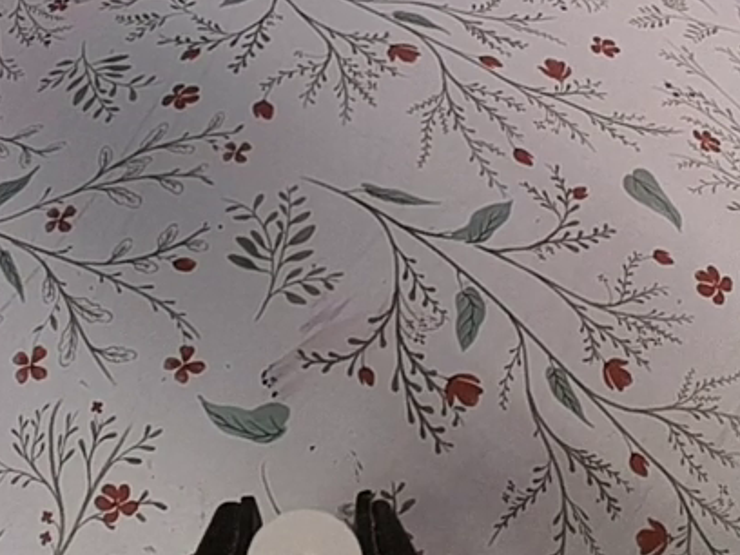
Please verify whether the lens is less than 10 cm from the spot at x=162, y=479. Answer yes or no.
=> no
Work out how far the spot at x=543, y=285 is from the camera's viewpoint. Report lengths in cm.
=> 21.1 cm
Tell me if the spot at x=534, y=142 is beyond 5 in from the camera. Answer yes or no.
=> yes
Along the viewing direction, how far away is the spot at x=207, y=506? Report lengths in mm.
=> 166 mm
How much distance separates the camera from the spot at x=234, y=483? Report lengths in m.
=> 0.171 m
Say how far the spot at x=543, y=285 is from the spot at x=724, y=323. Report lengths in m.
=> 0.073 m
